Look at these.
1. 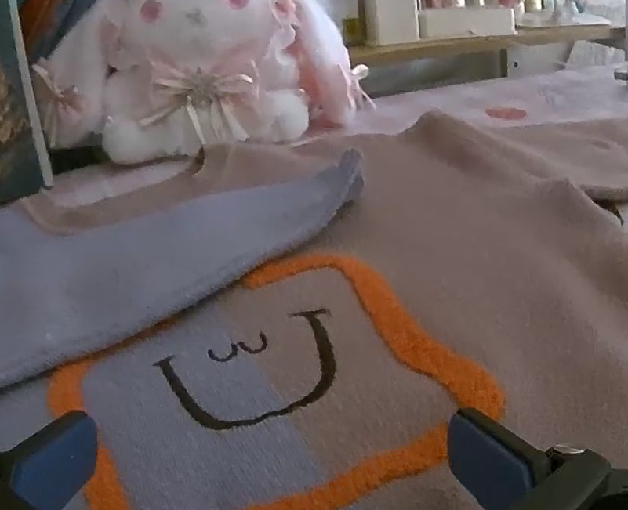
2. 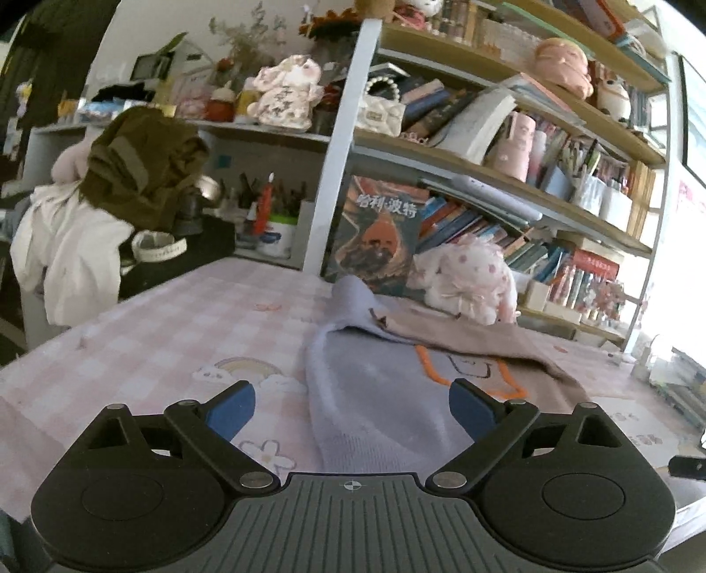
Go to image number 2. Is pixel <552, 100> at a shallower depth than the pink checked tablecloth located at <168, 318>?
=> No
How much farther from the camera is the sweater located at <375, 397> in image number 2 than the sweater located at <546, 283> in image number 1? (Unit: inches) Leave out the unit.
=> 2.0
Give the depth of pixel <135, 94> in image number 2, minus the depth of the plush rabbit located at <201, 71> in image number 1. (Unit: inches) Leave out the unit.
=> 12.9
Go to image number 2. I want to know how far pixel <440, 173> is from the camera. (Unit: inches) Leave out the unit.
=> 29.8
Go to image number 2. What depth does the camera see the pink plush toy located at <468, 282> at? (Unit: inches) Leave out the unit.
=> 25.0
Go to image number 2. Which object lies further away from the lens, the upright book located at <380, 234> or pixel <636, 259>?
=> pixel <636, 259>
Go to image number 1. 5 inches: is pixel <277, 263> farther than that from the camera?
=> Yes
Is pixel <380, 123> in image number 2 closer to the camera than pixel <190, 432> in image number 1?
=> No
